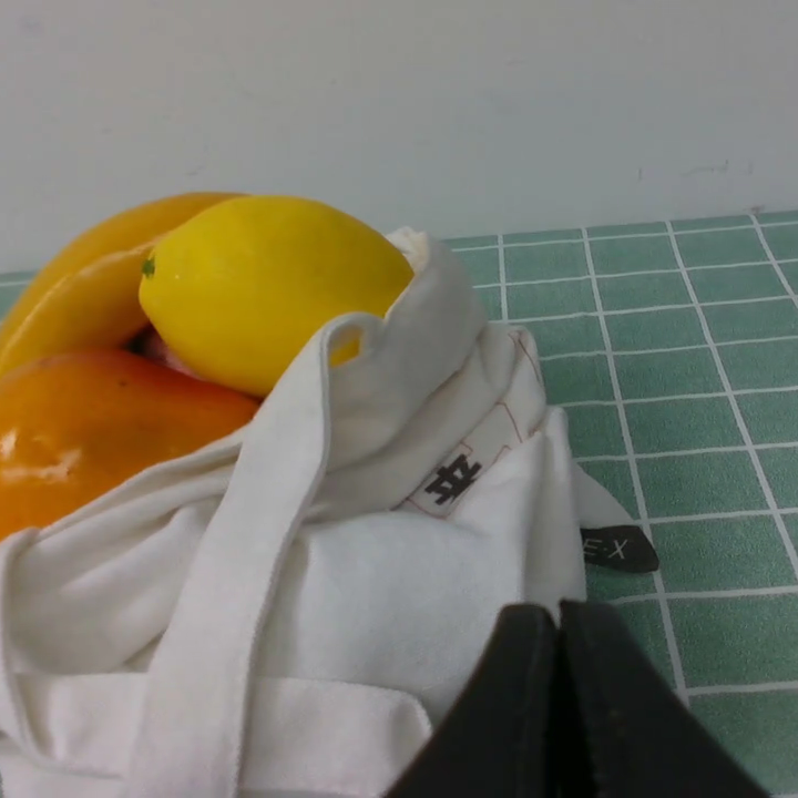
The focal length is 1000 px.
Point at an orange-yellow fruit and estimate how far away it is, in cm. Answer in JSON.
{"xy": [91, 413], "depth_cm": 26.2}
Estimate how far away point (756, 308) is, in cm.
45.9
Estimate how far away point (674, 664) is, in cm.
29.1
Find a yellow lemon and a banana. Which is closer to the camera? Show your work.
Yellow lemon: pixel (274, 264), depth ~ 26.8 cm
Banana: pixel (77, 311), depth ~ 29.8 cm
Depths: 26.8 < 29.8
Closer: yellow lemon
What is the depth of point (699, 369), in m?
0.42
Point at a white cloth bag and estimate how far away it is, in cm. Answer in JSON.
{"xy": [210, 644], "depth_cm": 20.0}
